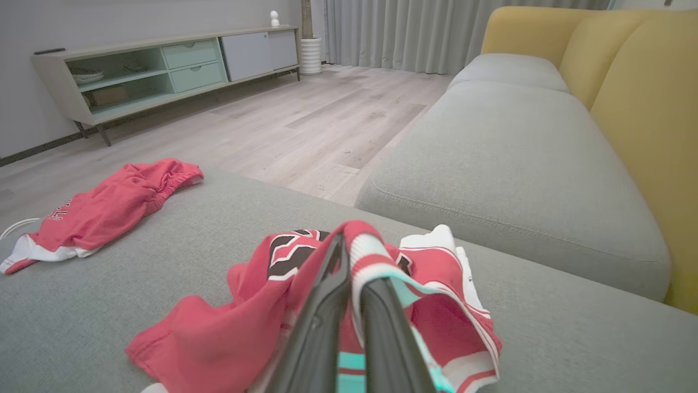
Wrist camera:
<question>Roughly how far is point <271, 45> from point <256, 150> in the actual scene? Measure in feet.</question>
<answer>Roughly 4.9 ft.</answer>
<question>Tell me the distance from the viewpoint to point <239, 78>. Measure in feet.</question>
<answer>Roughly 7.2 ft.</answer>
<question>From the camera's viewpoint, is point <353, 96> closer in than point <366, 29>? Yes or no?</question>
<answer>Yes.</answer>
<question>How far would I have to move to get from point <366, 105> to point <366, 29> in a straight line? Measure in feet.</question>
<answer>Roughly 5.9 ft.</answer>
<question>Estimate how far from the lens point <190, 64> is. Measure in feet.</question>
<answer>Roughly 6.0 ft.</answer>
<question>Find the distance between point <271, 45> and the camera. Measure in feet.</question>
<answer>Roughly 7.8 ft.</answer>
<question>Which is the more distant of point <256, 150> and point <366, 105>?</question>
<answer>Point <366, 105>.</answer>
